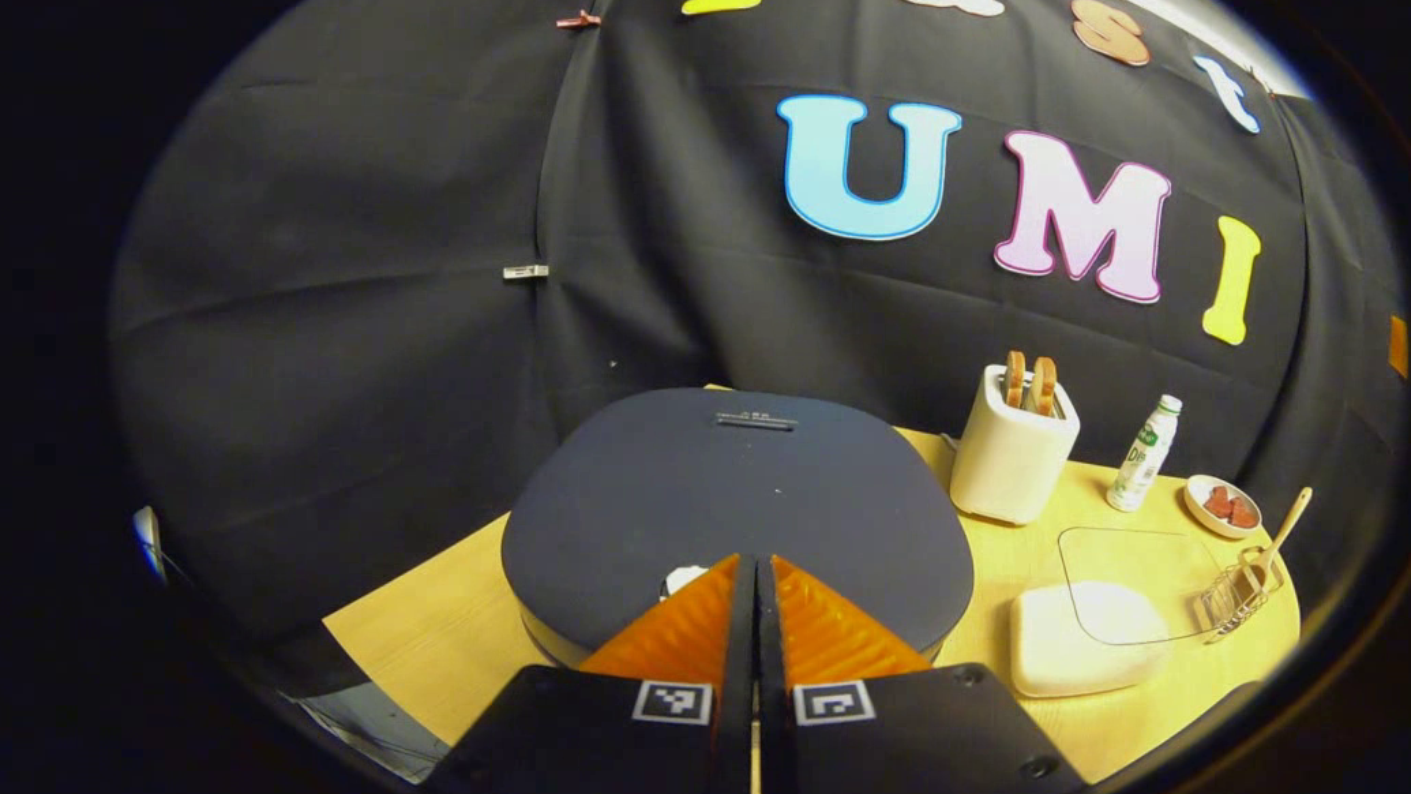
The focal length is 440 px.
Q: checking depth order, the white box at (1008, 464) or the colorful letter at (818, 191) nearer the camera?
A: the white box
